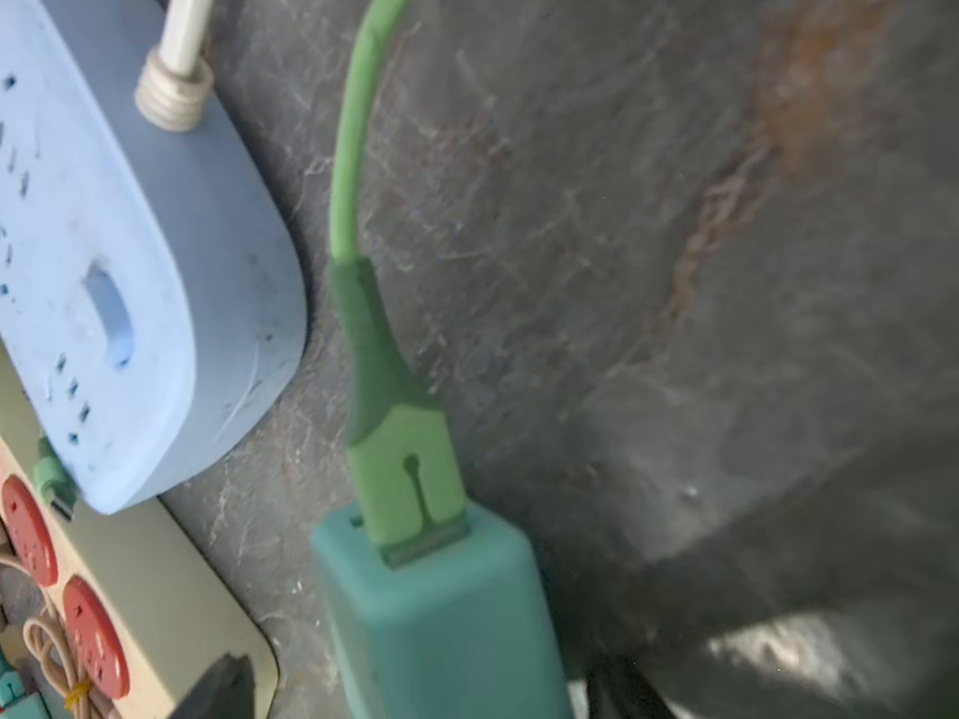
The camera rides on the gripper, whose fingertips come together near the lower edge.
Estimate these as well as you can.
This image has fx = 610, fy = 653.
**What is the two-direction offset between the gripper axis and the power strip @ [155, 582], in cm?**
left 7.9 and down 5.1

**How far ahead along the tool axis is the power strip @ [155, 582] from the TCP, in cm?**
6.7

